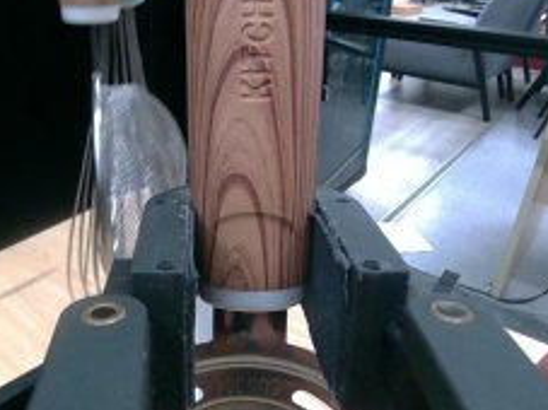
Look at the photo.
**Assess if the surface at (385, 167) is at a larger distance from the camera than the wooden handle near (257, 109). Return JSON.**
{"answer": true}

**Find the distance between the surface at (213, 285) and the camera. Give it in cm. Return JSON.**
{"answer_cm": 9.9}

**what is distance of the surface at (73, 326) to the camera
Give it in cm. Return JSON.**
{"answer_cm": 6.6}

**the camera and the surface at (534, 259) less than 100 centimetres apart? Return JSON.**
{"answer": false}

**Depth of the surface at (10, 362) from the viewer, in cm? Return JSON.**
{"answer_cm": 40.8}

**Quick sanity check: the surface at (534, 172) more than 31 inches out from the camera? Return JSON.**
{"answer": true}

